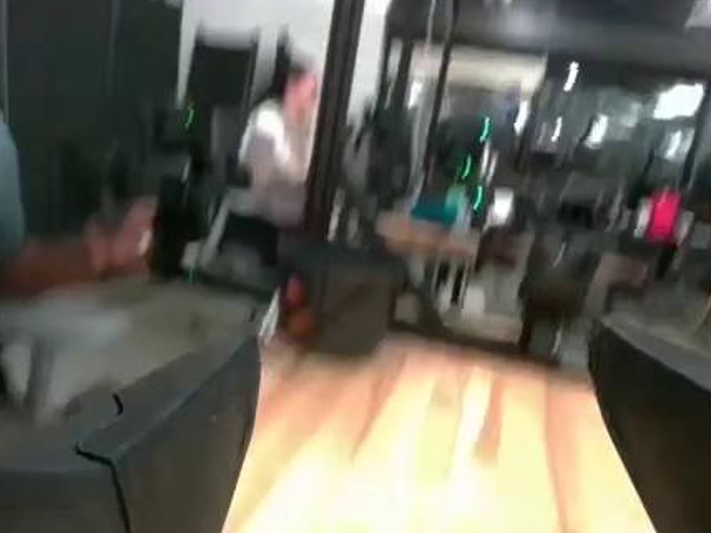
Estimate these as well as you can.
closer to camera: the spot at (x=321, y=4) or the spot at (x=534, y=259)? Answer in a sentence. Of the spot at (x=321, y=4) and the spot at (x=534, y=259), the one in front from the camera's view is the spot at (x=534, y=259).
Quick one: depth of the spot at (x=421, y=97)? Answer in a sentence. The depth of the spot at (x=421, y=97) is 3.605 metres.
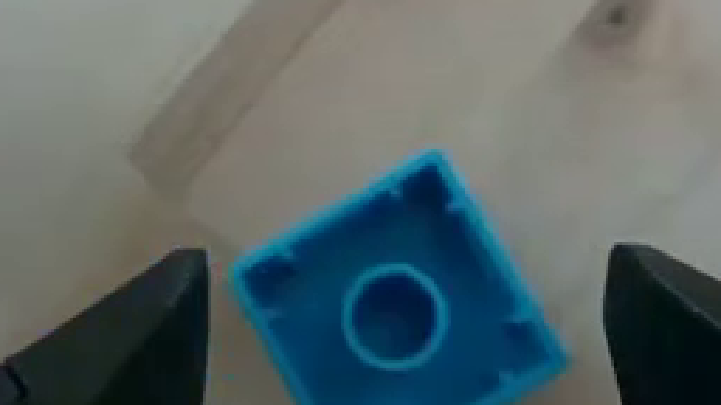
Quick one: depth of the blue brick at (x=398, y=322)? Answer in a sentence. The depth of the blue brick at (x=398, y=322) is 0.123 metres.
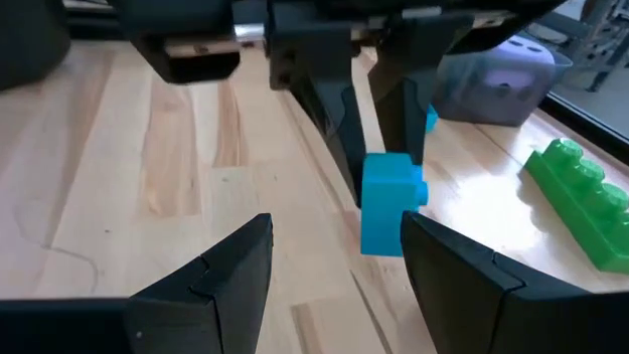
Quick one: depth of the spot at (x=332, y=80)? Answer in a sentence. The depth of the spot at (x=332, y=80) is 0.131 metres.
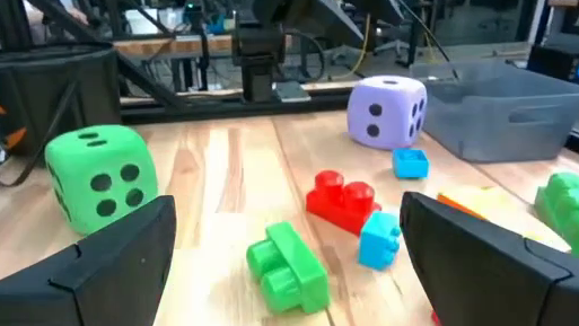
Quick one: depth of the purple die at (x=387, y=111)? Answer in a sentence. The depth of the purple die at (x=387, y=111) is 0.466 metres.
